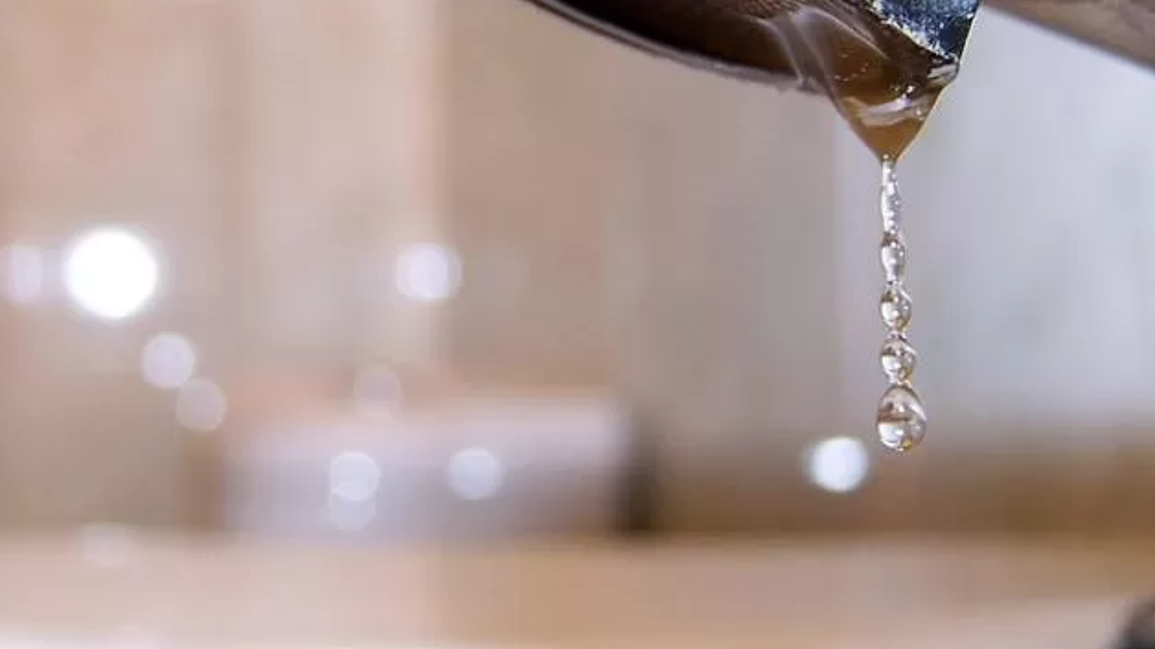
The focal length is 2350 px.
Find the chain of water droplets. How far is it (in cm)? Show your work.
Position in the image: (896, 320)
Opposite edges: (889, 159), (903, 449)
Span in the image = √((903 - 889)² + (449 - 159)²) = 290 px
Physical span ≈ 1.4 cm
Depth = focal length × physical span / span in the image = 2350 × 1.4 / 290 = 11.3 cm
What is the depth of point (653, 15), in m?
0.111
